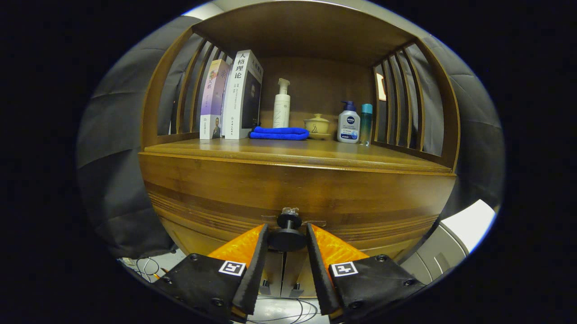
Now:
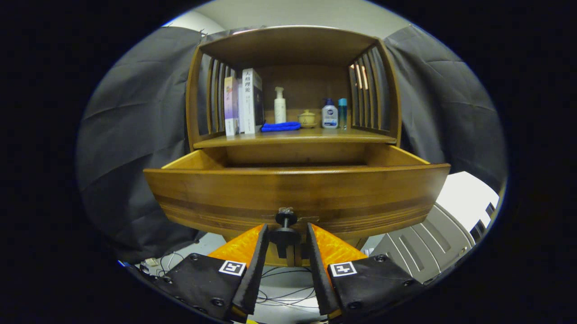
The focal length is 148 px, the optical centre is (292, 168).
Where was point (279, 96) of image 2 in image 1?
[283, 91]
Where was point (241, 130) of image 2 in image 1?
[222, 133]
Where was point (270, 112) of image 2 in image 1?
[268, 113]
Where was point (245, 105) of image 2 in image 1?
[231, 96]
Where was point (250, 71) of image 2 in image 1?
[247, 53]
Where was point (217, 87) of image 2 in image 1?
[201, 73]
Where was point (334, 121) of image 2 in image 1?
[355, 133]
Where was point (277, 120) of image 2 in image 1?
[275, 124]
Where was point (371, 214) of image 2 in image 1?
moved
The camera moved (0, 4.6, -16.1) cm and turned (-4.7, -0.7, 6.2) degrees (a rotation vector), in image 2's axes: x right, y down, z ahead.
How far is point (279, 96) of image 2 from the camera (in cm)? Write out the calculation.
Same point in image 1: (283, 91)
Lens distortion: too large to triangulate
Depth ≈ 49.7 cm
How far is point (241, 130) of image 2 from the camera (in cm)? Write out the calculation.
Same point in image 1: (222, 133)
Lens distortion: too large to triangulate
Depth ≈ 48.5 cm
